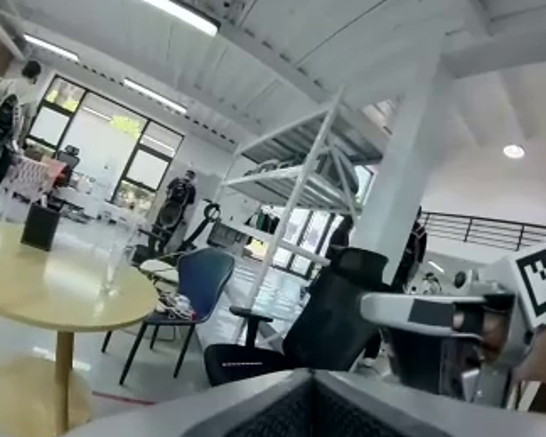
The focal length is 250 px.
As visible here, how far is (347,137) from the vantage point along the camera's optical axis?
171.1 centimetres

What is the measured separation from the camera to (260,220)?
6911 millimetres

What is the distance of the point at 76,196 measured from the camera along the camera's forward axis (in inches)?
197.28

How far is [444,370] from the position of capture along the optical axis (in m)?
0.179

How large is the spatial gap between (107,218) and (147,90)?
2848mm

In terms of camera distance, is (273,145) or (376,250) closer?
(376,250)

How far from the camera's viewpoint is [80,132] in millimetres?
4956

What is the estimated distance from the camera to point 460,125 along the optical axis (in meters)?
4.942

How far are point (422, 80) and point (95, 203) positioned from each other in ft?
20.264

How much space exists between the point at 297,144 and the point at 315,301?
1.440m

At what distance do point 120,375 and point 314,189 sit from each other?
1.713 meters

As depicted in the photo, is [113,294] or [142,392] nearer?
[113,294]

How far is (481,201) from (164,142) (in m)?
8.265

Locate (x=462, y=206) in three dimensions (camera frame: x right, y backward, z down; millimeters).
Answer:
(5435, -6161, -454)

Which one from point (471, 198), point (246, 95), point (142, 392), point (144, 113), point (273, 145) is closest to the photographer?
point (142, 392)

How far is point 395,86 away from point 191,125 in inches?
178.14

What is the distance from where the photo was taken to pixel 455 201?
6387 millimetres

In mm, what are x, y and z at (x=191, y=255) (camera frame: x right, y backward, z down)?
(-565, -1720, 248)

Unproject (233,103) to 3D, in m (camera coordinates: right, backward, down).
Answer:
(-0.728, -4.416, -2.045)

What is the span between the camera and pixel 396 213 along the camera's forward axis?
1363 millimetres

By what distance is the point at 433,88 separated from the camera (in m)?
1.437

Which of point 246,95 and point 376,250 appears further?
point 246,95

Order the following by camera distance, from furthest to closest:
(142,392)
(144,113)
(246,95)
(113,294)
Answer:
(144,113)
(246,95)
(142,392)
(113,294)
